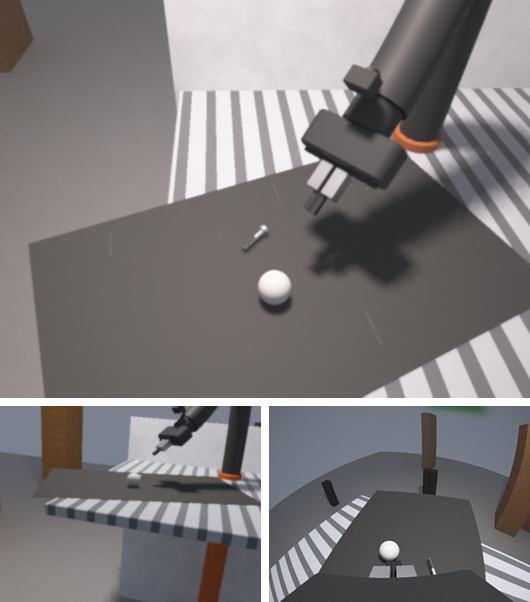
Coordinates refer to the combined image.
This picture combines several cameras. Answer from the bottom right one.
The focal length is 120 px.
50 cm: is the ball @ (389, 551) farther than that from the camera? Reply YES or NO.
NO.
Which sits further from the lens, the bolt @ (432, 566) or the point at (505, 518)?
That would be the point at (505, 518).
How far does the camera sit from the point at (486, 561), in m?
0.211 m, roughly.
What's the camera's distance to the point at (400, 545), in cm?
Its depth is about 27.6 cm.
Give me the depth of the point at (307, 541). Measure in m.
That's 0.295 m.
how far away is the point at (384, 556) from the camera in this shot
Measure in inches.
Looks like 8.7 in.
